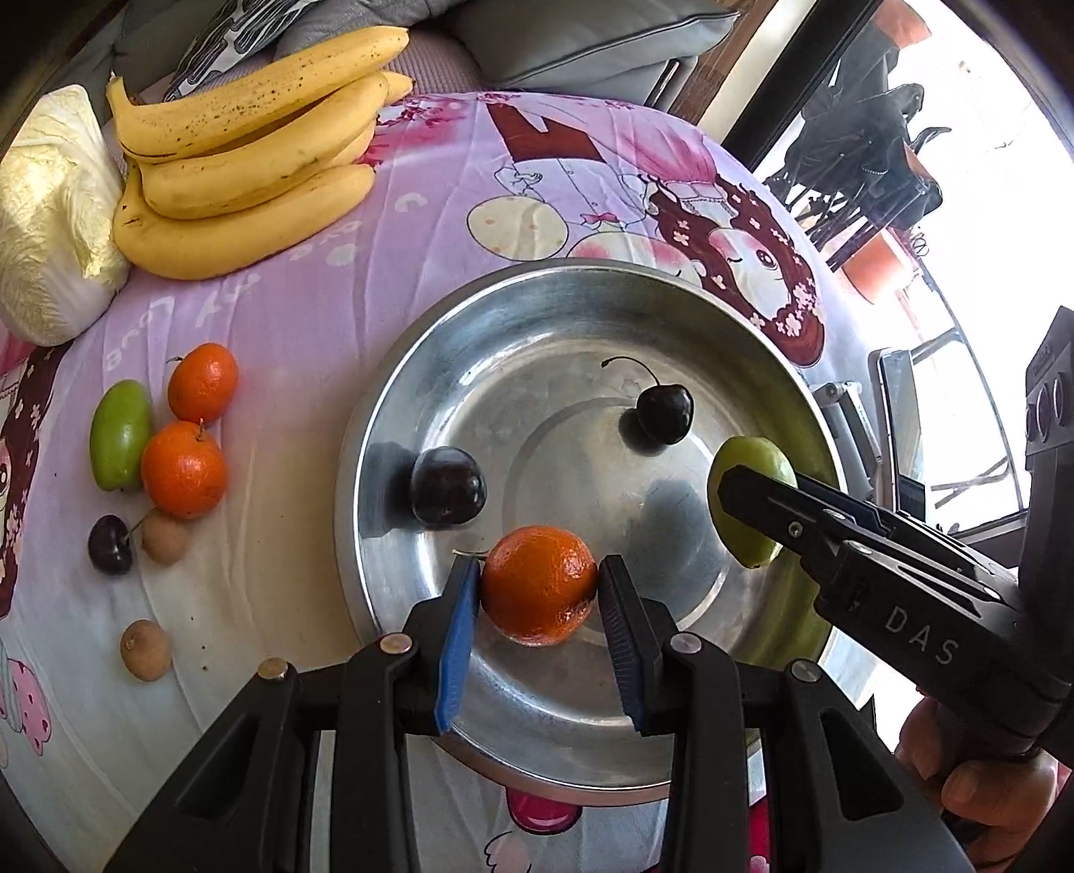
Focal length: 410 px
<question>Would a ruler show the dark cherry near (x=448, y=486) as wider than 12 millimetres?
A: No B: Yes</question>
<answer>B: Yes</answer>
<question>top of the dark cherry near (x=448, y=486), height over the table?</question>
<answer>17 millimetres</answer>
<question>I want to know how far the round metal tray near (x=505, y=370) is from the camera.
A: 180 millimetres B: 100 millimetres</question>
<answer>A: 180 millimetres</answer>
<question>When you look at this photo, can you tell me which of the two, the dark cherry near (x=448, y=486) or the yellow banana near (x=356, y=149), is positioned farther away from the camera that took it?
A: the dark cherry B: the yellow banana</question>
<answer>B: the yellow banana</answer>
